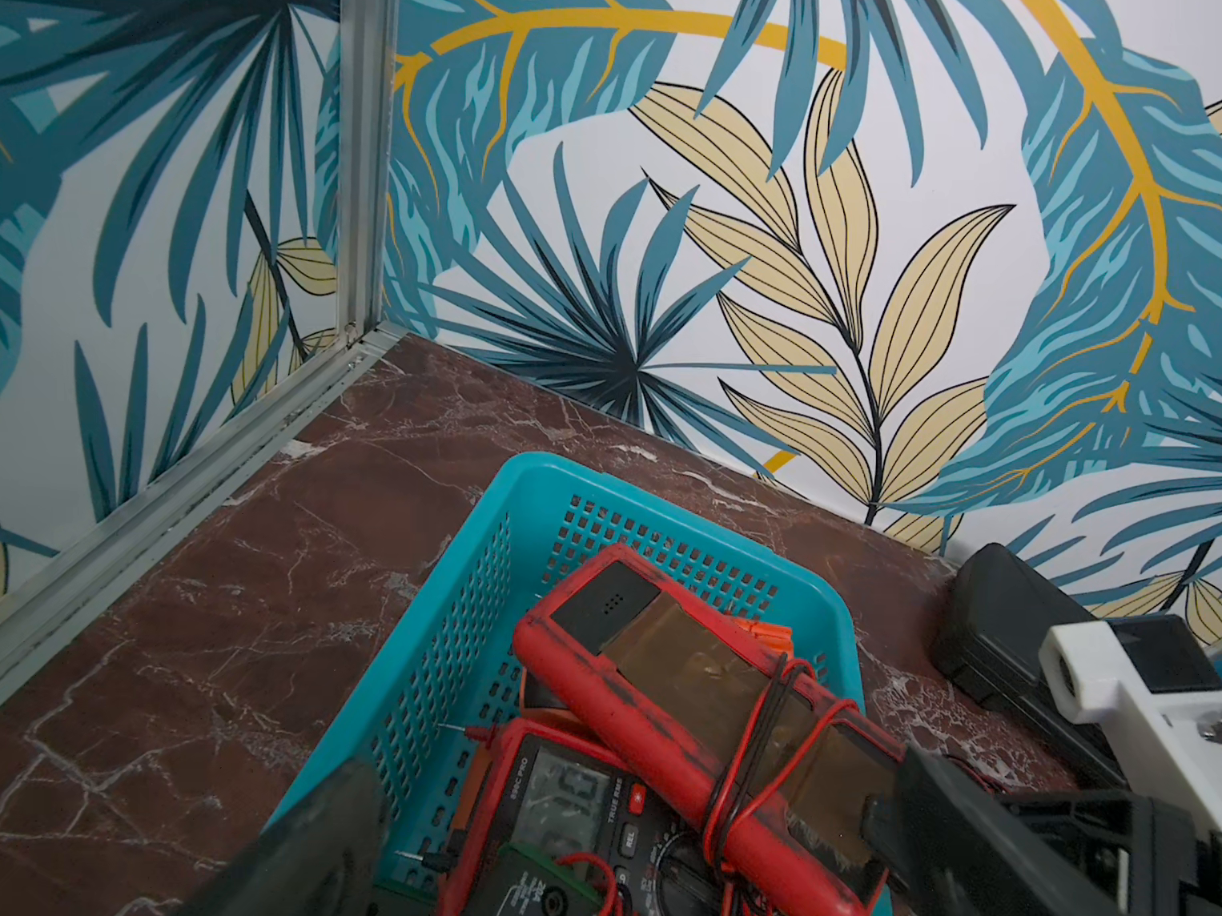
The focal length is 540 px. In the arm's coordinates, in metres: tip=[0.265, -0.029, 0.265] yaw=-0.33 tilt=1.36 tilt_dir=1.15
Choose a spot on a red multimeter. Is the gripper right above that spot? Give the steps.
Red multimeter: at (704, 709)
Where the gripper would land: below the image
Gap right in the image: about 0.081 m
Gap up in the image: about 0.084 m
Image right, in the arm's axes = (cos(yaw), sin(yaw)) = (cos(-0.33), sin(-0.33)) = (0.946, -0.324)
Image up, in the arm's axes = (-sin(yaw), cos(yaw)) = (0.324, 0.946)
Move = gap right * image right + gap up * image up = 0.081 * (0.946, -0.324) + 0.084 * (0.324, 0.946) = (0.104, 0.053) m
Goal = tip + move = (0.265, -0.029) + (0.104, 0.053) = (0.369, 0.024) m
Distance to move = sqrt(0.104^2 + 0.053^2) = 0.117 m
Lined up (within 0.02 m)? 0.117 >= 0.02, so no
